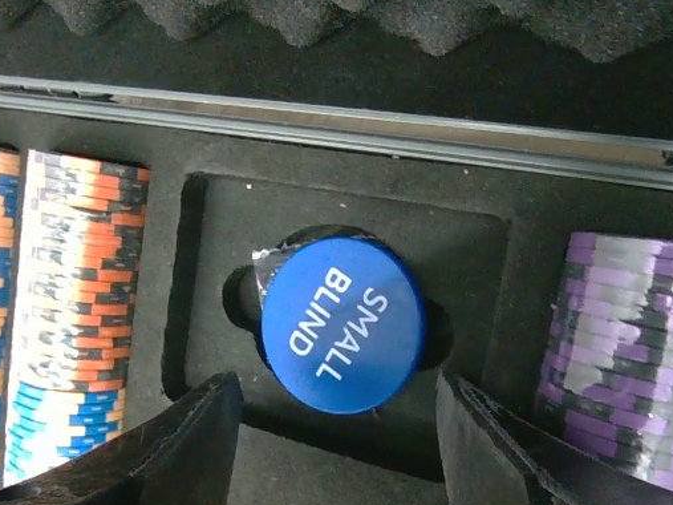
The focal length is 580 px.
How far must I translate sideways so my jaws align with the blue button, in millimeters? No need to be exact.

right 3 millimeters

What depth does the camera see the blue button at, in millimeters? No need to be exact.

153 millimeters

